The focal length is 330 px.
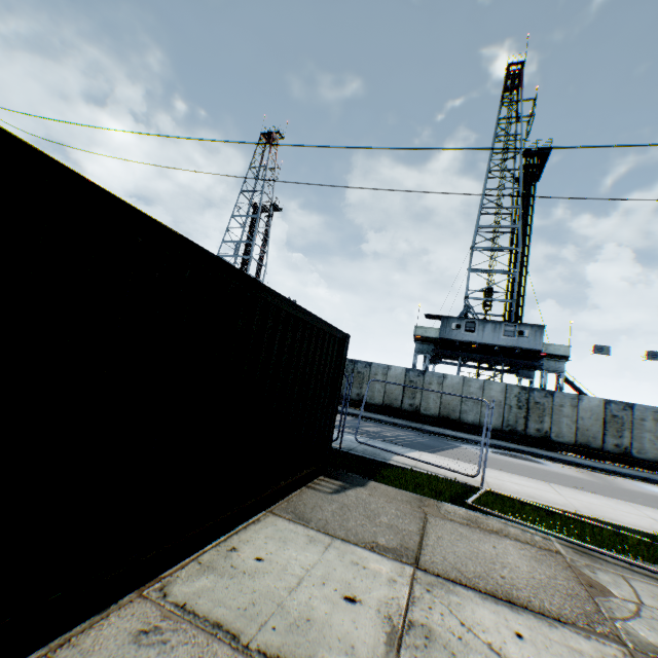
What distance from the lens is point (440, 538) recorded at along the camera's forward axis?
4.83m

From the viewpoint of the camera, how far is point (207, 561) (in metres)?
3.32

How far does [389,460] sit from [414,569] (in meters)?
5.49

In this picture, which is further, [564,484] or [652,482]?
[652,482]

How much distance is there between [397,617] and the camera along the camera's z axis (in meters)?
3.01

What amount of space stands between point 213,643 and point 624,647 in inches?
151

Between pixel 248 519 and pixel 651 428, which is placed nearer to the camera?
pixel 248 519

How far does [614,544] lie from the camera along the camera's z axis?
5973 millimetres

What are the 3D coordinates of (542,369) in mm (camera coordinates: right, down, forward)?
(15562, 2963, 24000)

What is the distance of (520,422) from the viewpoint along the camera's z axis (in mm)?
19625

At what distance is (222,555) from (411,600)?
198 centimetres

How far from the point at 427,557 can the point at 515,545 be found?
188 centimetres

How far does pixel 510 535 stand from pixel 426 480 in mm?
2484

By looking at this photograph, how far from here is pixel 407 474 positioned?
318 inches

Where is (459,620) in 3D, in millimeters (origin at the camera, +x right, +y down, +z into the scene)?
(1234, 2765, 3121)

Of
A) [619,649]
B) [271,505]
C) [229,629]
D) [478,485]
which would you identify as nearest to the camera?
[229,629]

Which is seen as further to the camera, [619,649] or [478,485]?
[478,485]

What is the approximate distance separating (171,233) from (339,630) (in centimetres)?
358

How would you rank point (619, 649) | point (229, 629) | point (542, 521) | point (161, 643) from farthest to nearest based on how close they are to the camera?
point (542, 521) → point (619, 649) → point (229, 629) → point (161, 643)

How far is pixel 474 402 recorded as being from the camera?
2066 centimetres

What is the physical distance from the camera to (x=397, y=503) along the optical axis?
5.96 meters

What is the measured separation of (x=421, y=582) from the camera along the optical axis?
363 cm

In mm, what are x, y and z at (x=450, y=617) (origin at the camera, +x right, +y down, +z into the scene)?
(1164, 2756, 3145)
